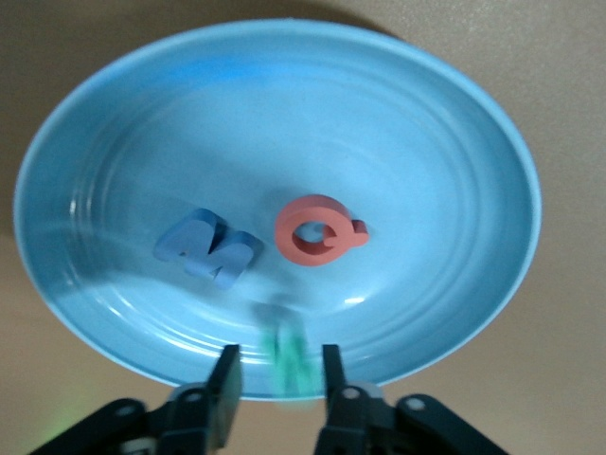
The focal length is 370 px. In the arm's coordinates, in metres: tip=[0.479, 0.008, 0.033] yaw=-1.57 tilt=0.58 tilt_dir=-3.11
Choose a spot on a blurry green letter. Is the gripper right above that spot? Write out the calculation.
Blurry green letter: pixel (287, 355)
Spot straight below the gripper: (282, 315)
Gap right in the image ≈ 0.002 m
Gap up in the image ≈ -0.025 m
Image right, in the arm's axes = (cos(yaw), sin(yaw)) = (cos(-1.57), sin(-1.57)) = (0.001, -1.000)
Image up, in the arm's axes = (-sin(yaw), cos(yaw)) = (1.000, 0.001)
Move = gap right * image right + gap up * image up = 0.002 * (0.001, -1.000) + (-0.025) * (1.000, 0.001) = (-0.025, -0.002) m
Goal = tip + move = (0.479, 0.008) + (-0.025, -0.002) = (0.454, 0.006) m
Length of the move = sqrt((-0.025)^2 + (-0.002)^2) = 0.025 m
Lined up (within 0.02 m)? 0.025 >= 0.02, so no
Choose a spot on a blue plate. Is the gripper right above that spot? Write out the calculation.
Blue plate: pixel (454, 123)
Spot straight below the gripper: (282, 315)
Gap right in the image ≈ 0.059 m
Gap up in the image ≈ 0.102 m
Image right, in the arm's axes = (cos(yaw), sin(yaw)) = (cos(-1.57), sin(-1.57)) = (0.001, -1.000)
Image up, in the arm's axes = (-sin(yaw), cos(yaw)) = (1.000, 0.001)
Move = gap right * image right + gap up * image up = 0.059 * (0.001, -1.000) + 0.102 * (1.000, 0.001) = (0.102, -0.059) m
Goal = tip + move = (0.479, 0.008) + (0.102, -0.059) = (0.581, -0.051) m
Length of the move = sqrt(0.102^2 + (-0.059)^2) = 0.118 m
Lined up (within 0.02 m)? 0.118 >= 0.02, so no
